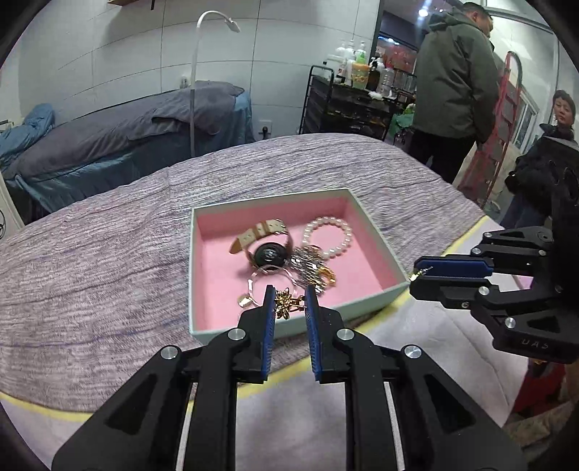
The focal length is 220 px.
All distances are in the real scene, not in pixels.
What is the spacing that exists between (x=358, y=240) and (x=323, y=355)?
217 millimetres

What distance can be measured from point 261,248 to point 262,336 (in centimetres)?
17.7

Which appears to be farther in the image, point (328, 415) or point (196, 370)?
point (328, 415)

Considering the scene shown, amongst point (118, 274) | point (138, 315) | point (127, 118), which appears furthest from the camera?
point (127, 118)

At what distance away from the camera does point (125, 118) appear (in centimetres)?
61.9

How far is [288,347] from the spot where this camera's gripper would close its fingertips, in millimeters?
90

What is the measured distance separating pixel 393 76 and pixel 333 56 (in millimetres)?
312

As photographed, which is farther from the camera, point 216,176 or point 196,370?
point 216,176

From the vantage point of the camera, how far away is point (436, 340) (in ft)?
0.59

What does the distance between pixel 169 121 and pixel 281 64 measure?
0.87 meters

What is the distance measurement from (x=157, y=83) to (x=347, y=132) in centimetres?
121.4

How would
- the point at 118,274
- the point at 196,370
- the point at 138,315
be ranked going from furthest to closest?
the point at 118,274 → the point at 138,315 → the point at 196,370

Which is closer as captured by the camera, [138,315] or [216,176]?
[138,315]

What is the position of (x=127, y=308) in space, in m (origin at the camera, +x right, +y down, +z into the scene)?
(-0.180, 0.083, 0.190)

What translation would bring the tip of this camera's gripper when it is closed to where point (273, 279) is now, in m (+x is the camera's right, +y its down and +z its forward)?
(-0.016, 0.015, 0.107)

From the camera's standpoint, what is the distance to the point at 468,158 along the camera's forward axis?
157.1cm

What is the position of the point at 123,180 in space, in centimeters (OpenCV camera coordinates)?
(-66.5, -21.4, 69.5)

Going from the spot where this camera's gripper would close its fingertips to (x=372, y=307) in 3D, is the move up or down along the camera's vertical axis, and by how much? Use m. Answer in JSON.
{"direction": "down", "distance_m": 0.038}

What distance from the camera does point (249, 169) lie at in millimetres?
376

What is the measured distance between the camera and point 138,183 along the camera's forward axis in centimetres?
35.8

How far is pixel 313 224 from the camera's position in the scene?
28.8cm

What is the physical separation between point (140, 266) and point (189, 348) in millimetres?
123

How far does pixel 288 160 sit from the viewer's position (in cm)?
40.1

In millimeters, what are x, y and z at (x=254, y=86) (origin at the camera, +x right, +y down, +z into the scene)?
(-210, -909, 1145)

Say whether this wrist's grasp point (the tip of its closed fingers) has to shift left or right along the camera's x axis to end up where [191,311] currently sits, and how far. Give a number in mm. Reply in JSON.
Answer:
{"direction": "left", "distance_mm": 76}

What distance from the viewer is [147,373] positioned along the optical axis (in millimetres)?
51

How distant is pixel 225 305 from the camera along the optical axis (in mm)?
213
